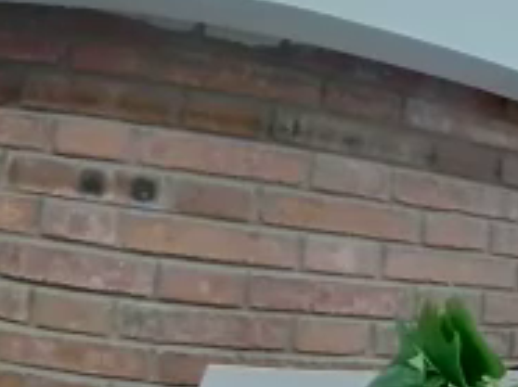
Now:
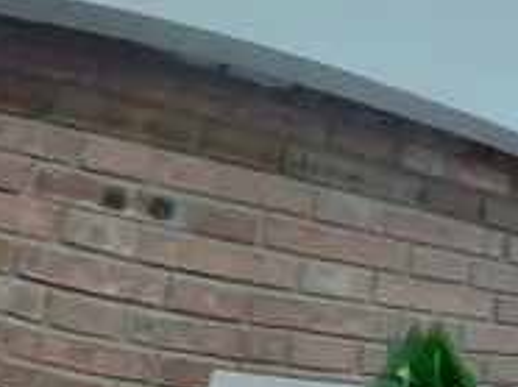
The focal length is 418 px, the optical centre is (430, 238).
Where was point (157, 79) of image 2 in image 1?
[129, 48]
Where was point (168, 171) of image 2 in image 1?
[147, 148]
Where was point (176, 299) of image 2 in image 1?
[167, 287]
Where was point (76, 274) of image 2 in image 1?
[58, 268]
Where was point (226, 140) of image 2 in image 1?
[209, 108]
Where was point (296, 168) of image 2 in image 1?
[288, 134]
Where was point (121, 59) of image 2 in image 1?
[89, 32]
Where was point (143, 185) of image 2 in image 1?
[122, 165]
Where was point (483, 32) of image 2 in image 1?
out of view
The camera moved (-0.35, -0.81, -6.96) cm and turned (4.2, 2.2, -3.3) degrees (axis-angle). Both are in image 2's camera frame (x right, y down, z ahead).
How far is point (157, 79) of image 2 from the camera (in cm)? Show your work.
In image 1: (129, 48)
Lens distortion: too large to triangulate
Depth ≈ 54.1 cm
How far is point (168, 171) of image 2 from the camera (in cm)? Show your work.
In image 1: (147, 148)
Lens distortion: too large to triangulate
Depth ≈ 55.0 cm
